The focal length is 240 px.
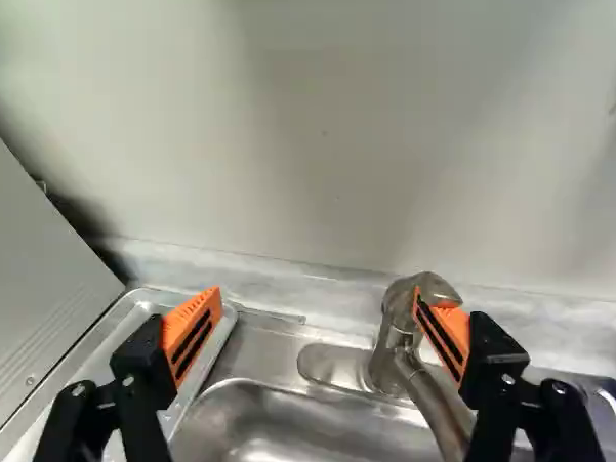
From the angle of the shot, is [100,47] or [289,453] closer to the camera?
[100,47]

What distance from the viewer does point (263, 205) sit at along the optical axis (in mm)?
335

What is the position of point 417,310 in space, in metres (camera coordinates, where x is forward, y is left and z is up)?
(0.170, -0.078, -0.057)

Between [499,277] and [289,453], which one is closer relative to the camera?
[499,277]

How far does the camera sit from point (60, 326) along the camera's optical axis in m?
0.365

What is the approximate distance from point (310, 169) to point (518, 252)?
0.877 feet

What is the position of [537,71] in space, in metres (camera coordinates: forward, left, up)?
(0.180, -0.178, 0.124)

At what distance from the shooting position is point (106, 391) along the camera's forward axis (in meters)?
0.104

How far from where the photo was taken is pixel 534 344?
1.067 ft

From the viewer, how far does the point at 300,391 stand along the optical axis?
0.329 metres

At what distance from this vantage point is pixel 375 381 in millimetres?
312

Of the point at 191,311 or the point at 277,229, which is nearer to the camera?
the point at 191,311

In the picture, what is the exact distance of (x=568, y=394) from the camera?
89 mm

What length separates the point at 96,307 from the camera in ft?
1.354

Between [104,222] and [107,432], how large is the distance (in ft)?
1.502

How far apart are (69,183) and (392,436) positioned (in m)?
0.624

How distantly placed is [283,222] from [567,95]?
12.10 inches

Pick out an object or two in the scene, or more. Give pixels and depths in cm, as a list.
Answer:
- tray (116, 334): 42.0 cm
